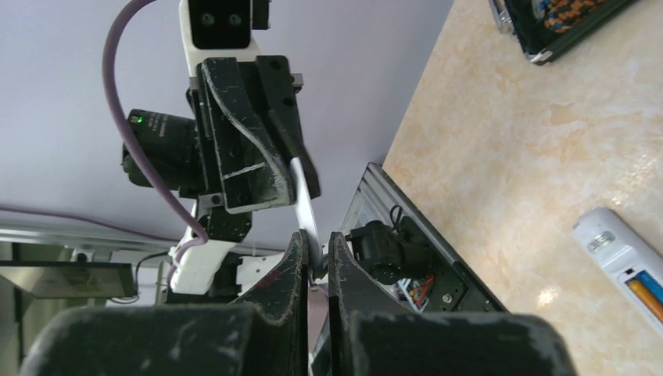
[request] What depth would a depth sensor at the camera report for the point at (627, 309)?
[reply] approx. 32.9 centimeters
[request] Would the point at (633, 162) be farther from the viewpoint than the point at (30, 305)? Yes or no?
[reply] no
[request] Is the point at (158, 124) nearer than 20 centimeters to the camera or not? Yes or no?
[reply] no
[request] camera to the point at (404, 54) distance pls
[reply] approx. 71.7 centimeters
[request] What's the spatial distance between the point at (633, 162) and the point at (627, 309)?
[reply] approx. 14.7 centimeters
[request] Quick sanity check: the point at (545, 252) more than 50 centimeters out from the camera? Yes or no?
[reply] no
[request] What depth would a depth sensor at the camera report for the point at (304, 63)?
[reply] approx. 66.9 centimeters
